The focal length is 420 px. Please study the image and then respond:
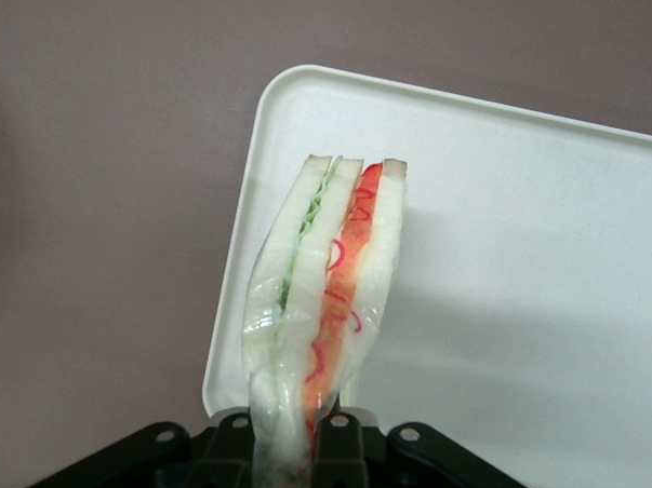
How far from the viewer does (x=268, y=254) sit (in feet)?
0.50

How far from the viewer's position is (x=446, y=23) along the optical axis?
27.4cm

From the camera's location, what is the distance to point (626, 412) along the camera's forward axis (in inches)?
11.00

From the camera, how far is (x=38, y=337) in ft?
1.08

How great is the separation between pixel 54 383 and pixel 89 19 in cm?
27.5

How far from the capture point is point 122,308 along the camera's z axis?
1.045 ft

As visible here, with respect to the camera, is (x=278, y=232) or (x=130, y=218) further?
(x=130, y=218)

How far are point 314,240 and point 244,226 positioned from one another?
152 millimetres

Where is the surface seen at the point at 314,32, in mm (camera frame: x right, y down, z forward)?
(-8, -142, 285)

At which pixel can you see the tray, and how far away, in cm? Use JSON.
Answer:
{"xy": [504, 261], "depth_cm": 28.1}

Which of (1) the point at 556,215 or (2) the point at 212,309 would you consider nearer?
(1) the point at 556,215

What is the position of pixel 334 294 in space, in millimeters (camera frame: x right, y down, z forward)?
(3, 17, 141)

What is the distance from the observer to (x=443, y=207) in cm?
28.3

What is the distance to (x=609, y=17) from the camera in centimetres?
26.2

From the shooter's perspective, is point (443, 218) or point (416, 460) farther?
point (443, 218)

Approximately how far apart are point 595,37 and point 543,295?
0.17 meters

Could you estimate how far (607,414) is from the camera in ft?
0.92

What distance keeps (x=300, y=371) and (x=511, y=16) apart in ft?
0.88

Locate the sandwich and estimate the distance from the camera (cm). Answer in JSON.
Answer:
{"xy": [326, 303], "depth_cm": 13.9}
